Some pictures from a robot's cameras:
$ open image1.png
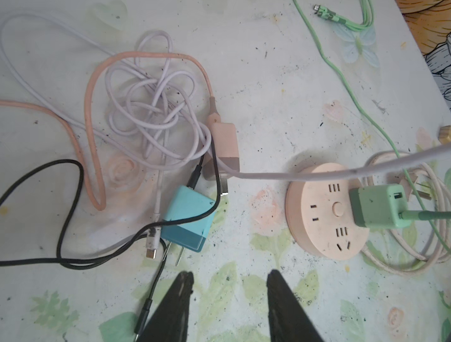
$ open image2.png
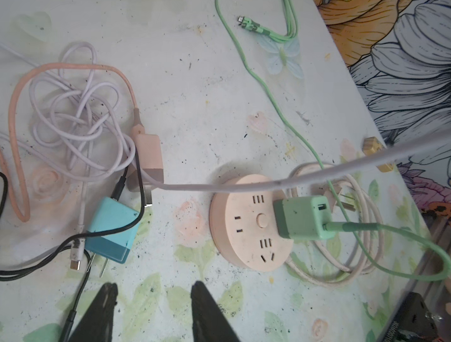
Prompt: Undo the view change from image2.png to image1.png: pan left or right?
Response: Right

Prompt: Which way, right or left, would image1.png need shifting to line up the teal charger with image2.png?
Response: Left

